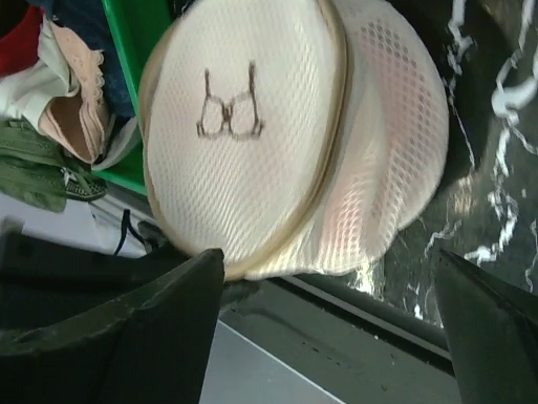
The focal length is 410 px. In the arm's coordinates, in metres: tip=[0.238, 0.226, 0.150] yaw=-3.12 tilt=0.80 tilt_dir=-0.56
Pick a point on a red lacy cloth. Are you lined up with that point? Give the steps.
Red lacy cloth: at (16, 20)
Where the gripper would land if lowered vertically: (479, 157)
Error right in the image ~ -0.391 m
Error up in the image ~ 0.072 m
Image right, in the arm's axes = (cos(yaw), sin(yaw)) = (cos(-3.12), sin(-3.12)) = (-1.000, -0.022)
Image up, in the arm's axes = (-sin(yaw), cos(yaw)) = (0.022, -1.000)
Move = error right * image right + error up * image up = -0.391 * (-1.000, -0.022) + 0.072 * (0.022, -1.000) = (0.393, -0.063) m
Target = tip + move = (0.238, 0.226) + (0.393, -0.063) = (0.631, 0.163) m
Distance to move = sqrt(0.393**2 + (-0.063)**2) = 0.398 m
Lined up (within 0.02 m)? 0.398 >= 0.02, so no
